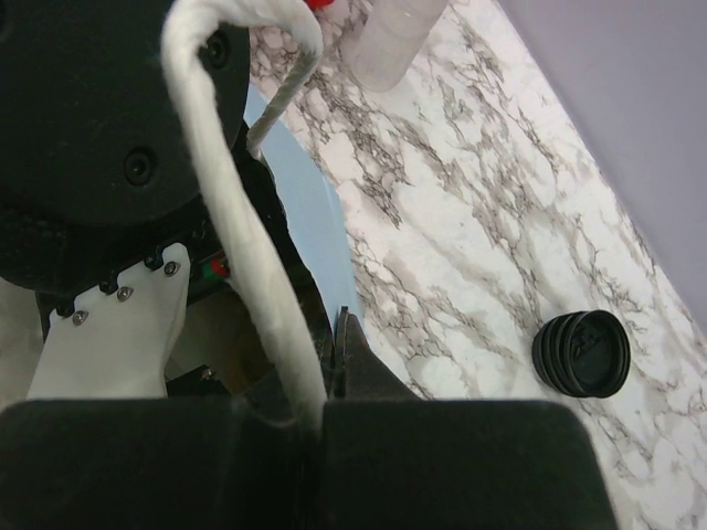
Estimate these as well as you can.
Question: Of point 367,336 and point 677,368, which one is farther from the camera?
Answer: point 677,368

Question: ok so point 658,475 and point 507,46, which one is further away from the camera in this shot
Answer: point 507,46

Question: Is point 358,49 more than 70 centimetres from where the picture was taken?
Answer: no

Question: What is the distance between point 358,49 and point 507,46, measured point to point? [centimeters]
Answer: 25 centimetres

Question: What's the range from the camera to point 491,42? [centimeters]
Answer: 60 centimetres

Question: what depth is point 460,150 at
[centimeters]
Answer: 53 centimetres

